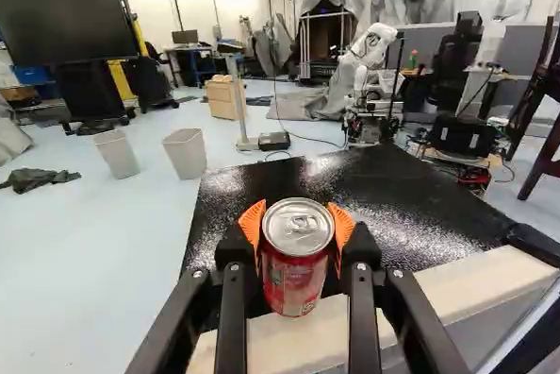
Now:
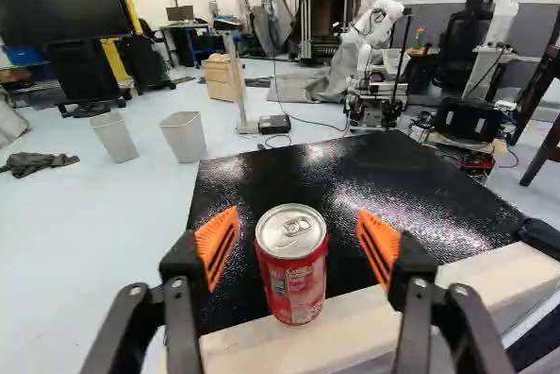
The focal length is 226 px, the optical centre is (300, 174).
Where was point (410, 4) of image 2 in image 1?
[403, 28]
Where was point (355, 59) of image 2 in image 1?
[352, 80]
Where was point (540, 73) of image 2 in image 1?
[531, 90]
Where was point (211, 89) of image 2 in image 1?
[213, 107]
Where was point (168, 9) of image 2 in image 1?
[173, 33]
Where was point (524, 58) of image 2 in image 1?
[515, 76]
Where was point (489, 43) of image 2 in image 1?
[479, 64]
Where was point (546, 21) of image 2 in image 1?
[534, 41]
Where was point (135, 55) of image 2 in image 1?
[140, 75]
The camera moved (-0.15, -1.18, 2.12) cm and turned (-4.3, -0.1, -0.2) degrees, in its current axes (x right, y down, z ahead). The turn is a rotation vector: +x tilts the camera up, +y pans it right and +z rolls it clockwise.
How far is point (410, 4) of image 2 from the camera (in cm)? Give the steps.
Match in image 1: (403, 28)
Lens distortion: small
With the camera's turn undone = (403, 28) rotated by (4.3, 0.1, 0.2) degrees = (410, 3)
Shift in y = 3 - 4 = -1 px, too small to triangulate
Depth ~ 269.7 cm
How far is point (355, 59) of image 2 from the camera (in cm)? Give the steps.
Match in image 1: (352, 80)
Lens distortion: small
With the camera's turn undone = (352, 80) rotated by (4.3, 0.1, 0.2) degrees = (355, 60)
Shift in y = 60 - 59 = 1 px, too small to triangulate
Depth ~ 262.9 cm
